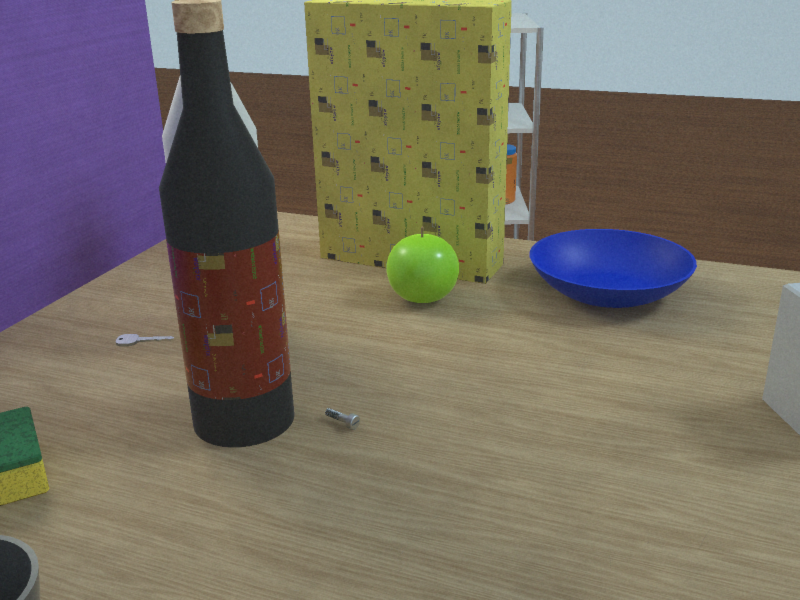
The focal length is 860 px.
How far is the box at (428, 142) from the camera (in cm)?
88.7
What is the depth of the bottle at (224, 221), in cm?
55.6
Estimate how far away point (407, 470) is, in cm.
58.7
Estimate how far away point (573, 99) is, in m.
4.796
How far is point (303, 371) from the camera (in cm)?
71.5
